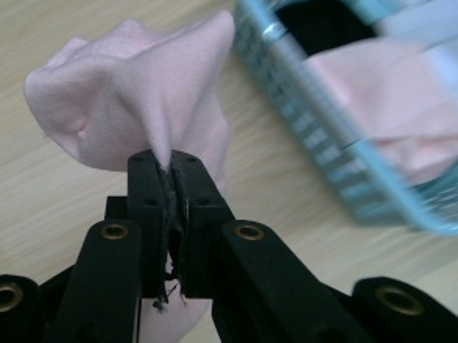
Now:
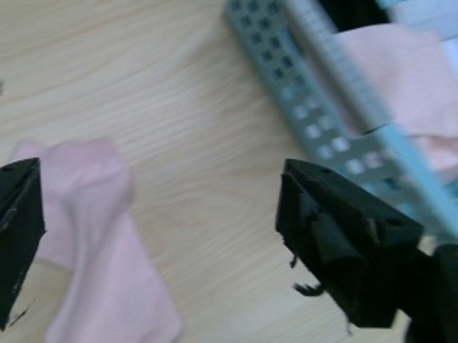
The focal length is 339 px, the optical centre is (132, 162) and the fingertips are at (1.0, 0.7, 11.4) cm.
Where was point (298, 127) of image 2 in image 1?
[299, 137]
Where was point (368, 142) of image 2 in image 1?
[345, 155]
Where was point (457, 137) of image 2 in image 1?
[442, 136]
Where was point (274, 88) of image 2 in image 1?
[277, 105]
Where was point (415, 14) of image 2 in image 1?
[402, 25]
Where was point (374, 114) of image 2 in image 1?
[347, 133]
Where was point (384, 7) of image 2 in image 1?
[370, 22]
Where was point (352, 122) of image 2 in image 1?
[332, 139]
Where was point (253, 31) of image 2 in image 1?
[252, 61]
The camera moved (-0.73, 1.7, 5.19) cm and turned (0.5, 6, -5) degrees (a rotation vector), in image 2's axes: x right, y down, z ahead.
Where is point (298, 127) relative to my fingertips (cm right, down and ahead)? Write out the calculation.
Same point in image 1: (299, 137)
Lens distortion: small
Corrected for the turn = (299, 137) rotated by (-0.5, -6, 5) degrees = (258, 153)
Parallax in x = 258 - 298 = -40 px
Pixels from centre = 258 - 132 = 126 px
Depth = (focal length · move right - pixels from centre · move ahead) / parallax = (339 · (-0.73) - 126 · 5.19) / (-40) = (-247.47 - 653.94) / (-40) = -901.41 / (-40) = 22.5 cm
Right of the camera = (x - centre x) · depth / focal length = (298 - 132) · 22.5 / 339 = 11.0 cm
Down from the camera = (y - centre y) · depth / focal length = (127 - 162) · 22.5 / 339 = -2.3 cm
From the fingertips = (right, down, depth) - fingertips = (11.0, -2.3, 22.5) - (1.0, 0.7, 11.4) = (10.0, -3.0, 11.1) cm
Would closing now pinch that exact spot? no
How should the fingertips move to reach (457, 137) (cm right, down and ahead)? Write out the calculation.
Same point in image 1: (442, 136)
Lens distortion: small
Corrected for the turn = (442, 136) rotated by (-0.5, -6, 5) degrees = (383, 164)
Parallax in x = 383 - 457 = -74 px
Pixels from centre = 383 - 132 = 251 px
Depth = (focal length · move right - pixels from centre · move ahead) / parallax = (339 · (-0.73) - 251 · 5.19) / (-74) = (-247.47 - 1302.69) / (-74) = -1550.16 / (-74) = 20.9 cm
Right of the camera ≈ 20.2 cm
Down from the camera ≈ -1.5 cm
From the fingertips = (right, down, depth) - fingertips = (20.2, -1.5, 20.9) - (1.0, 0.7, 11.4) = (19.2, -2.2, 9.5) cm
Would closing now pinch that exact spot? no
